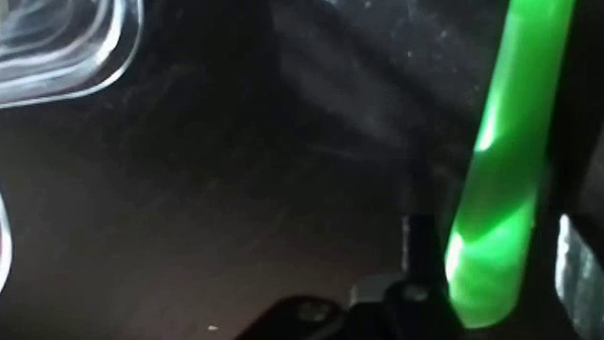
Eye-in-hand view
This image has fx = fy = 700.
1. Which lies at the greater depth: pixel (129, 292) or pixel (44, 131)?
pixel (129, 292)
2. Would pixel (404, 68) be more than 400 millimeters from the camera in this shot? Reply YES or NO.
NO
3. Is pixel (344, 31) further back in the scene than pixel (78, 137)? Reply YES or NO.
NO
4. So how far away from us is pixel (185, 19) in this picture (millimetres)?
151
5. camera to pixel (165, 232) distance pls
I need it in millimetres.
189
